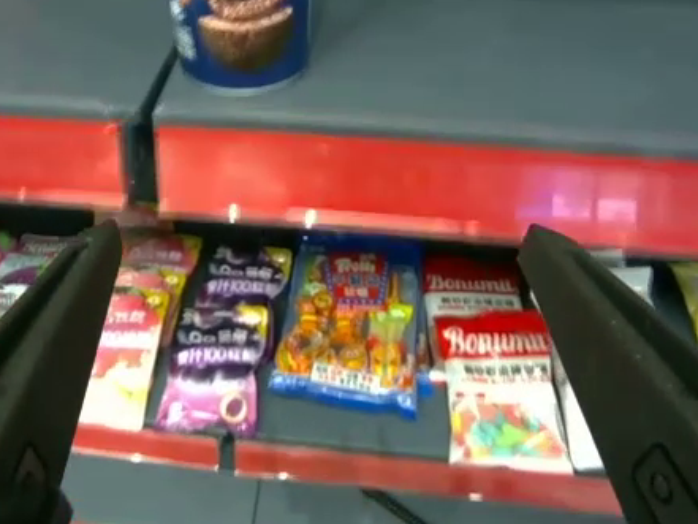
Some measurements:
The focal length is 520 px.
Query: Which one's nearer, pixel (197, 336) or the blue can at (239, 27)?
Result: the blue can at (239, 27)
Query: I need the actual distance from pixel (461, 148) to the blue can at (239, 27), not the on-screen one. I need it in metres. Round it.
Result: 0.11 metres
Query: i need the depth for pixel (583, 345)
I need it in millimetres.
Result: 106 millimetres
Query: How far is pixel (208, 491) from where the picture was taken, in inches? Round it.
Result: 34 inches
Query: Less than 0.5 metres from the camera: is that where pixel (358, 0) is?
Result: yep
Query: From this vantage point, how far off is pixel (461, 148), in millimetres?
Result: 231 millimetres
